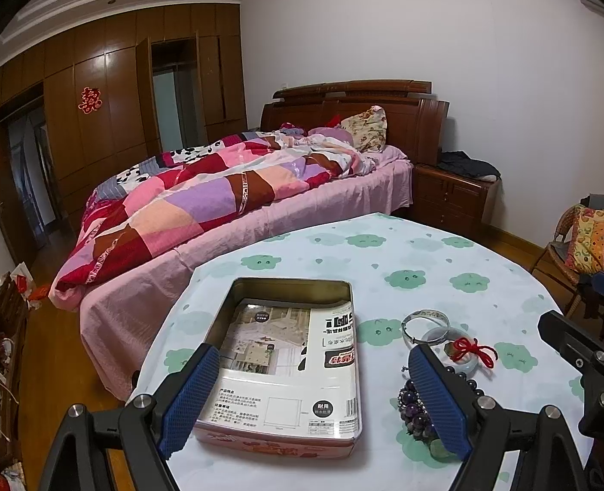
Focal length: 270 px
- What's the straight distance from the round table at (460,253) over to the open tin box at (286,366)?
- About 0.359 metres
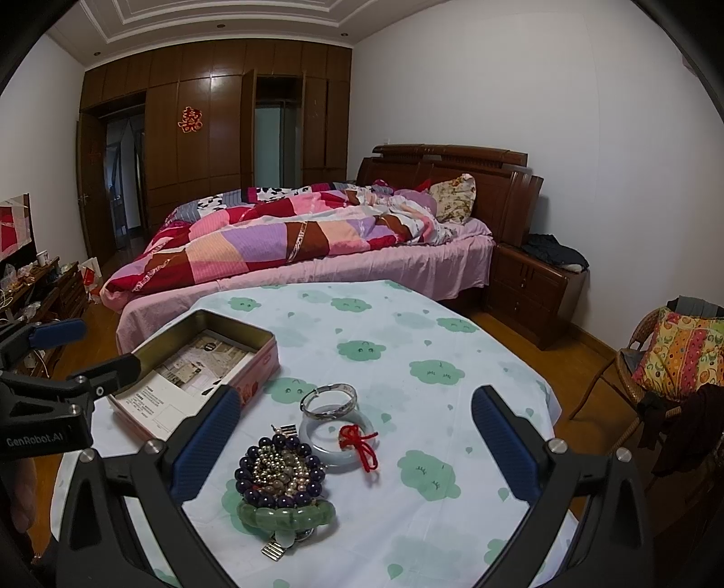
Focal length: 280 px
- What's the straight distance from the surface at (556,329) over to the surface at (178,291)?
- About 1.855 metres
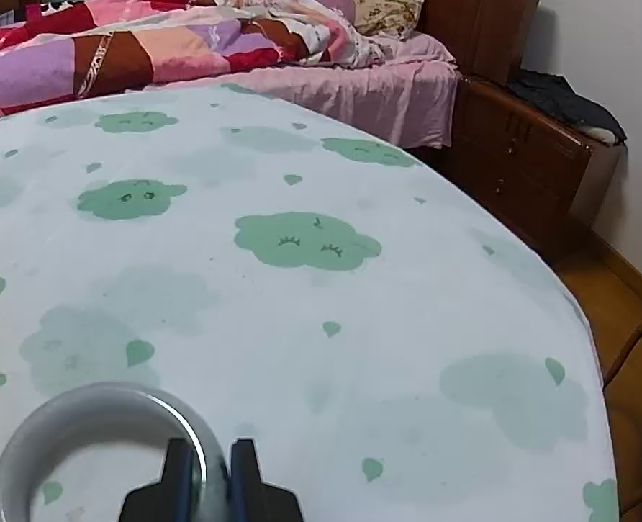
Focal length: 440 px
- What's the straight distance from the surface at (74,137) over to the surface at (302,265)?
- About 0.228 metres
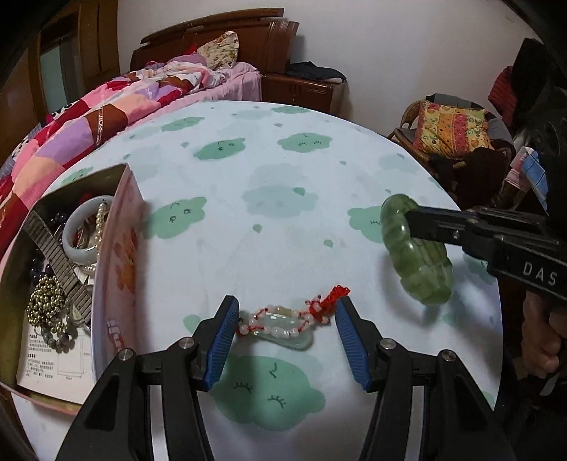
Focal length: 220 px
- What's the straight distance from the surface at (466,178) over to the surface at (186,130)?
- About 0.967 metres
